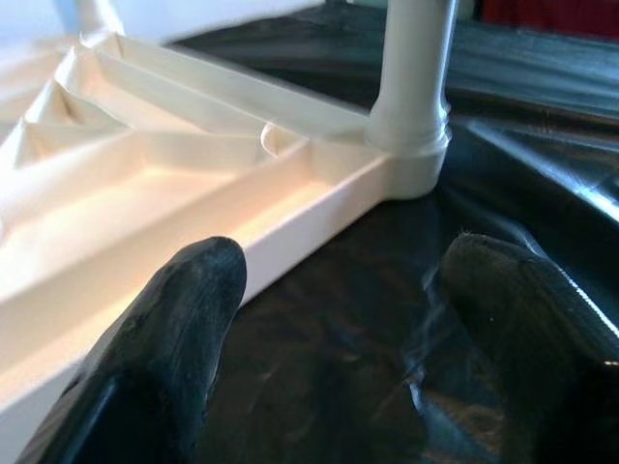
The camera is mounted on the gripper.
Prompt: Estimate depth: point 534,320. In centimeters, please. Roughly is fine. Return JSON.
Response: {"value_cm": 7}

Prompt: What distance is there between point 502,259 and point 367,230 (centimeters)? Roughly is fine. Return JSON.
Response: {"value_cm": 15}

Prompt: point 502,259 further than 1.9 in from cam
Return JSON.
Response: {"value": true}

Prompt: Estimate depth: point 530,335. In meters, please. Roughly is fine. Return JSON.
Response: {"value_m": 0.07}

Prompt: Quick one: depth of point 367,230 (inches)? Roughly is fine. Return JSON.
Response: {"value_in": 9}

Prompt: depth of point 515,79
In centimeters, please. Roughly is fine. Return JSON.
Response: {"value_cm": 43}

